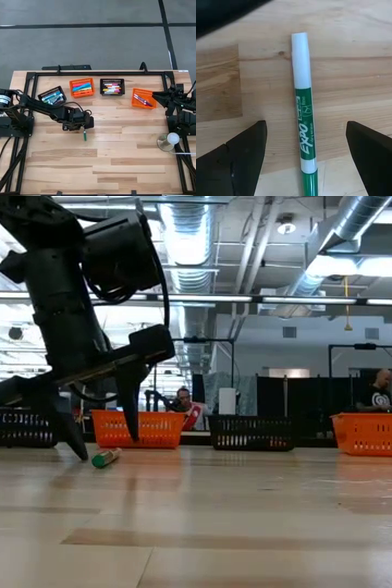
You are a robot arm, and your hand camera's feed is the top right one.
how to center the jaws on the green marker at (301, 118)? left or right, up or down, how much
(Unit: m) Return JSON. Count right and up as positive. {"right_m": -0.005, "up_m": 0.013}
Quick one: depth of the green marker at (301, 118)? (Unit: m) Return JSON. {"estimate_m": 0.097}
